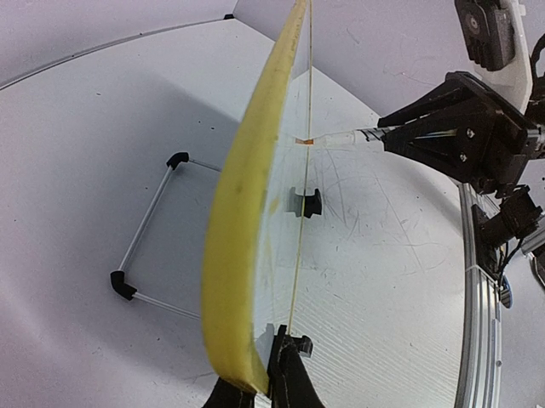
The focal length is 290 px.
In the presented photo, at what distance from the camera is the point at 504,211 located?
17.15 inches

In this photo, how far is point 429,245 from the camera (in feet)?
1.360

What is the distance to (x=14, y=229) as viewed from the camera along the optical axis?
18.6 centimetres

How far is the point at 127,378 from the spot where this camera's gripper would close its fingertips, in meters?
0.149

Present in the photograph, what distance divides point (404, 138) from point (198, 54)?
411mm

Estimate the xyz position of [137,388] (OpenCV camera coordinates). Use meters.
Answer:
(-0.093, 0.139, 0.166)

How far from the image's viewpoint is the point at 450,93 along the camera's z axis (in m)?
0.180

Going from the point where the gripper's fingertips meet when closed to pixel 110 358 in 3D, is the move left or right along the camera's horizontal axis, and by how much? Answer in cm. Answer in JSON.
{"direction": "left", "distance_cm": 11.5}

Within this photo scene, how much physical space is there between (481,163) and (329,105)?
39.2 cm

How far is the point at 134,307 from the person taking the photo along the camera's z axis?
203 mm

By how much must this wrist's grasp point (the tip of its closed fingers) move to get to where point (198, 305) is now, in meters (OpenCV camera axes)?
(-0.056, 0.038, 0.133)

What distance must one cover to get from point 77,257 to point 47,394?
0.381 feet

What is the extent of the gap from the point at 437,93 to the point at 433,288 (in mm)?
296

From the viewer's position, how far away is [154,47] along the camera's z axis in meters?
0.429

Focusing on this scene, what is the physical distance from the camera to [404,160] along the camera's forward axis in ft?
1.798

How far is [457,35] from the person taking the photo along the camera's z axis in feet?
1.507

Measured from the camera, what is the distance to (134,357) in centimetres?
18.0

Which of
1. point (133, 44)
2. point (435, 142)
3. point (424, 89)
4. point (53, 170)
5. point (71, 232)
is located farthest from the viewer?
point (424, 89)

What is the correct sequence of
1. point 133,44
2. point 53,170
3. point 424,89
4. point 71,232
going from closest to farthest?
point 71,232, point 53,170, point 133,44, point 424,89

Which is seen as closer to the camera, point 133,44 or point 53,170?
point 53,170

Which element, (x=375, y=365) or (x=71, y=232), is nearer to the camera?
(x=71, y=232)

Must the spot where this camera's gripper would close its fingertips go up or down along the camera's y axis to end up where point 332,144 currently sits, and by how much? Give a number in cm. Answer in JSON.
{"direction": "up", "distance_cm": 9.1}

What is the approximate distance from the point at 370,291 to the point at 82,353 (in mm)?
294

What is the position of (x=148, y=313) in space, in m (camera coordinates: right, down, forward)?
(-0.092, 0.091, 0.205)

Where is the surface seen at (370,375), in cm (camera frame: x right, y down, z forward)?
(10.7, 18.0, 24.5)

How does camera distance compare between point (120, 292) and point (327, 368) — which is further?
point (327, 368)

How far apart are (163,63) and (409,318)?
50.9cm
